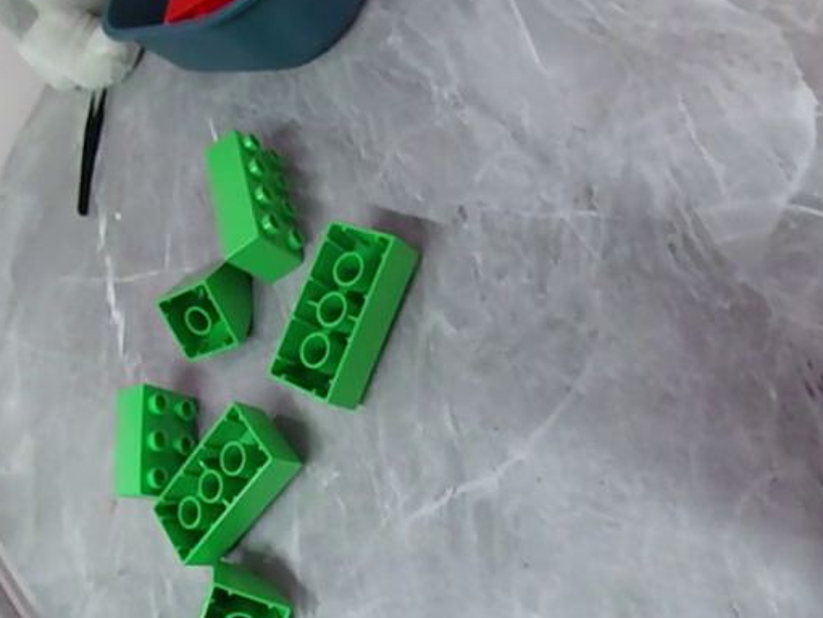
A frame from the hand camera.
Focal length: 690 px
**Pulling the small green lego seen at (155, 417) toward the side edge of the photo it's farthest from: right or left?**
right

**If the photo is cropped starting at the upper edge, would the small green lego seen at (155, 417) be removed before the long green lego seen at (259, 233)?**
no

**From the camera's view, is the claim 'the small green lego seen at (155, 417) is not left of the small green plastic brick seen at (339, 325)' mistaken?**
yes

